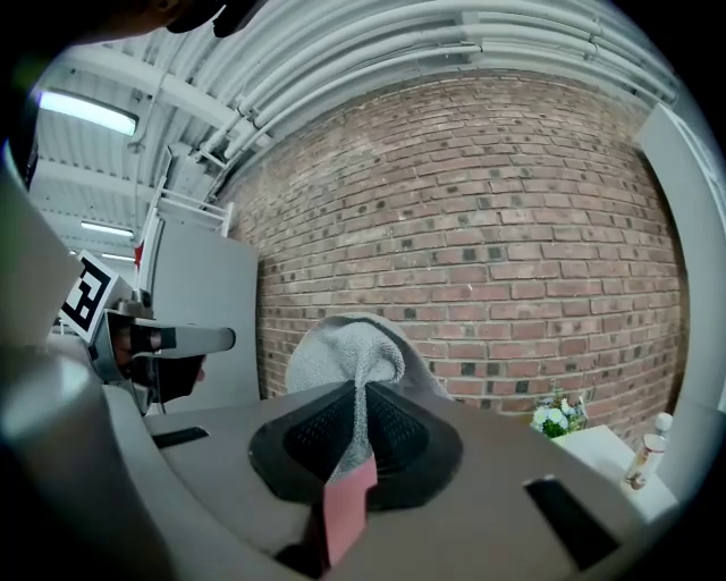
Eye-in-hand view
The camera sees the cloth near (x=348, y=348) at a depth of 11.4 centimetres.
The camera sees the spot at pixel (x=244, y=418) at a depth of 4.6 centimetres.
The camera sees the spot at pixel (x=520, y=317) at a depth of 39.9 centimetres.
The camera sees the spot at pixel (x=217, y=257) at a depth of 61.8 centimetres.
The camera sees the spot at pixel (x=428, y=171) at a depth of 53.8 centimetres.
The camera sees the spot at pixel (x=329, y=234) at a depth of 70.8 centimetres.
